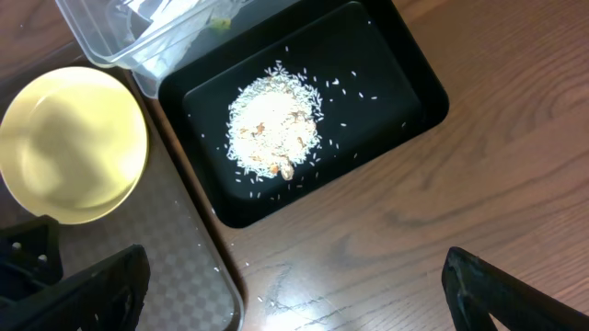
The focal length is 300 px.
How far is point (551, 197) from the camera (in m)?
0.328
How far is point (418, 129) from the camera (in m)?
0.340
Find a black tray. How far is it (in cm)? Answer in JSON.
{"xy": [344, 36], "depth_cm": 35.1}
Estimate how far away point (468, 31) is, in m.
0.342
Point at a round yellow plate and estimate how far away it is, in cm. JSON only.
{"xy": [75, 131], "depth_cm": 37.0}
